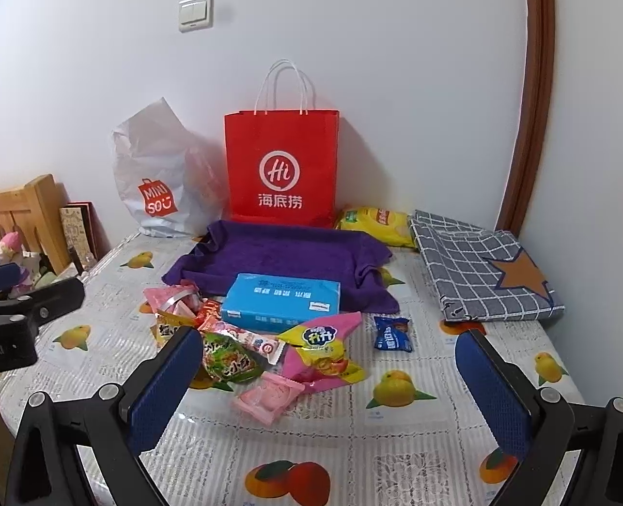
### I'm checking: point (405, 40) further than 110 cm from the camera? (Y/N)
N.

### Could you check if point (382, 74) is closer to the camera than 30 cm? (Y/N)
N.

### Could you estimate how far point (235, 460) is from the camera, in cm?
24.6 cm from the camera.

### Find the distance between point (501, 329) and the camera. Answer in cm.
Roughly 40.2 cm from the viewpoint.

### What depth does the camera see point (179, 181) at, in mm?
It's about 568 mm away.

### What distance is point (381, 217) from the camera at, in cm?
65.8 cm or so.

